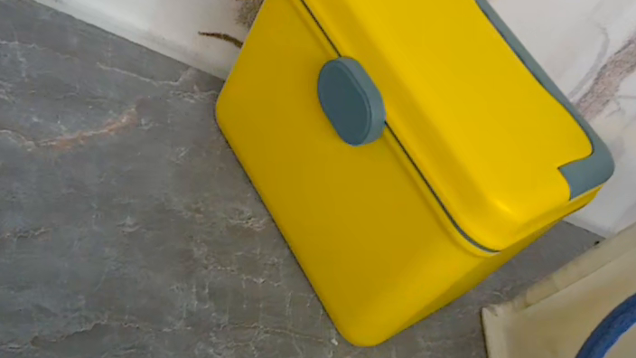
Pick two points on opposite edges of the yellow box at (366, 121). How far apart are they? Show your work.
Physical span ≈ 19.1 cm
Edges: (262, 198), (502, 22)
Apparent span = sqrt((502 - 262)^2 + (198 - 22)^2) = 298 px
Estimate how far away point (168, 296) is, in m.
0.342
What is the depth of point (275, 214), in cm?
40.4
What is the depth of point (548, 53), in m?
0.533
